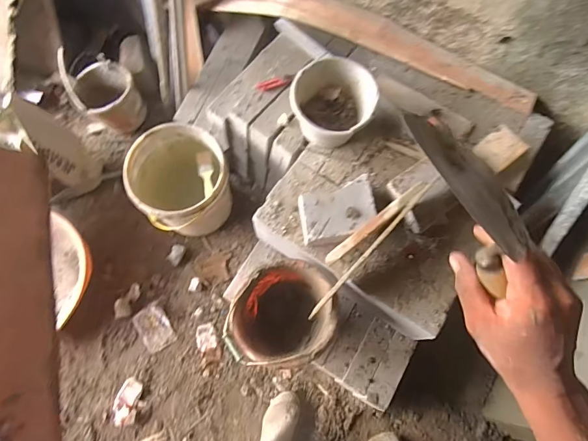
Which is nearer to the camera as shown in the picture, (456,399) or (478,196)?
(478,196)

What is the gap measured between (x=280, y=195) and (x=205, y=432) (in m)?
0.839

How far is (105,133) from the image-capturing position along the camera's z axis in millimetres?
1660

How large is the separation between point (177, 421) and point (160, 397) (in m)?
0.098

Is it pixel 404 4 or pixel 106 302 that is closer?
pixel 404 4

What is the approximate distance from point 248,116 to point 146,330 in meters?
0.845

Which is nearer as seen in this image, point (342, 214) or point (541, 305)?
point (541, 305)

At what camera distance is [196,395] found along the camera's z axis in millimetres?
1312

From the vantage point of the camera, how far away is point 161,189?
132.9cm

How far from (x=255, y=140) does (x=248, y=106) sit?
10.6 cm

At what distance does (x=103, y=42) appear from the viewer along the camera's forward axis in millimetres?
1773

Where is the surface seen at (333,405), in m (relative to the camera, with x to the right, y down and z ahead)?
(0.135, 0.634, 1.302)

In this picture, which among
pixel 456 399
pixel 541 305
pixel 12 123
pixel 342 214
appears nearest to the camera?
pixel 541 305

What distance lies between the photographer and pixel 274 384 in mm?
1317

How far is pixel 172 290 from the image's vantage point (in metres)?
1.428

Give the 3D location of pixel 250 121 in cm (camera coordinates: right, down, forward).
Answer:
(-13.3, -30.4, 116.4)

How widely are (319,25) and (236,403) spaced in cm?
132.8

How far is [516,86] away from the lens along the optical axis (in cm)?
127.3

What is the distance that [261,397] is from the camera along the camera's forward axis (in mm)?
1309

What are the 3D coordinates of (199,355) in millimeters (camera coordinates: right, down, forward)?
(-339, 483, 1360)

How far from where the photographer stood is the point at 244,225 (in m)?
1.522

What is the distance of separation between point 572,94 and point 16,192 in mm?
1485

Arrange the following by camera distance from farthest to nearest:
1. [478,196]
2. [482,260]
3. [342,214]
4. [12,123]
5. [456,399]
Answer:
[456,399], [12,123], [342,214], [482,260], [478,196]
